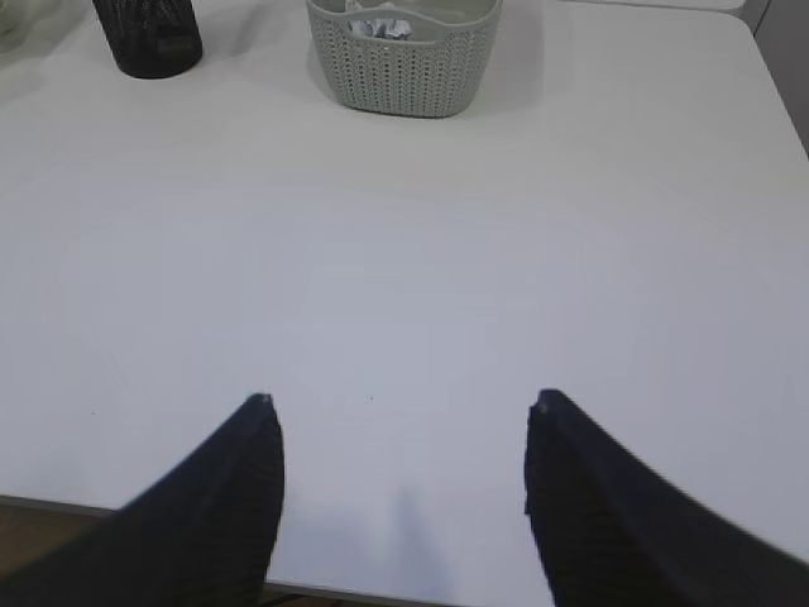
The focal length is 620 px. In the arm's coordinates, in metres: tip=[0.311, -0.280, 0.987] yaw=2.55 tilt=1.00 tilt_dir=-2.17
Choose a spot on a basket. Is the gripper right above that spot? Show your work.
Basket: pixel (402, 53)
Going straight down, the gripper lands at: (387, 578)
Gap right in the image ≈ 0.011 m
Gap up in the image ≈ 0.359 m
Image right, in the arm's axes = (cos(yaw), sin(yaw)) = (cos(2.55), sin(2.55)) = (-0.830, 0.558)
Image up, in the arm's axes = (-sin(yaw), cos(yaw)) = (-0.558, -0.830)
Move = gap right × image right + gap up × image up = 0.011 × (-0.830, 0.558) + 0.359 × (-0.558, -0.830) = (-0.209, -0.292) m
Goal = tip + move = (0.311, -0.280) + (-0.209, -0.292) = (0.102, -0.572) m
Length of the move = √((-0.209)² + (-0.292)²) = 0.359 m
Lined up (within 0.02 m)? 0.359 ≥ 0.02, so no
